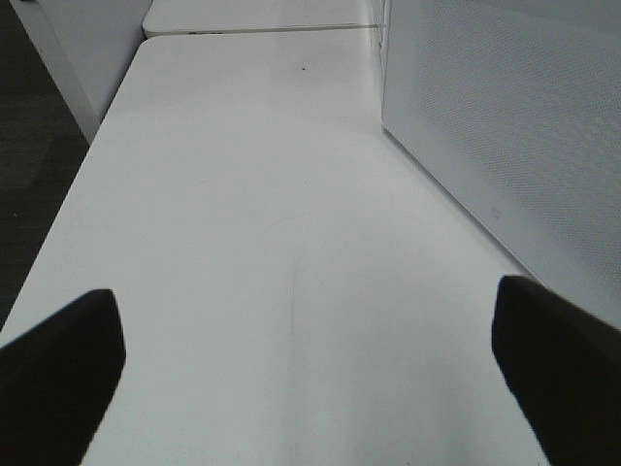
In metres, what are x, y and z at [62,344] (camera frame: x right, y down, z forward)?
(-0.048, 0.026, 0.095)

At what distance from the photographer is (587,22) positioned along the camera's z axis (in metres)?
0.27

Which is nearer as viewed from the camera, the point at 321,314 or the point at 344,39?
the point at 321,314

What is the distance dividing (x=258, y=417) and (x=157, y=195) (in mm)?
258

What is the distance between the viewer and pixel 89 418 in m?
0.10

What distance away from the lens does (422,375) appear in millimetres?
361

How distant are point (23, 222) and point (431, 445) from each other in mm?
1382

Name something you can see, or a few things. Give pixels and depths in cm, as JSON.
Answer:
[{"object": "bare white table", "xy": [242, 244], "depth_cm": 45.4}]

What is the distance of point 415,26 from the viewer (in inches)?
16.29

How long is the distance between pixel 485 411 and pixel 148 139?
44.7 cm

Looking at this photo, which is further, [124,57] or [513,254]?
[124,57]

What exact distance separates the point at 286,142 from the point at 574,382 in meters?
0.47

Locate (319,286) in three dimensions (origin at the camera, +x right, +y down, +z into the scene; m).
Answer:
(0.010, 0.066, 0.417)

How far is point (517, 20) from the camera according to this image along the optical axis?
0.31 m

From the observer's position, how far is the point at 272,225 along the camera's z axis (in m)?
0.47

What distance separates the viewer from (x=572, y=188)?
0.32m

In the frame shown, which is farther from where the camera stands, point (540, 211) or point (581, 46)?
point (540, 211)

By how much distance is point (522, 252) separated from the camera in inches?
16.02
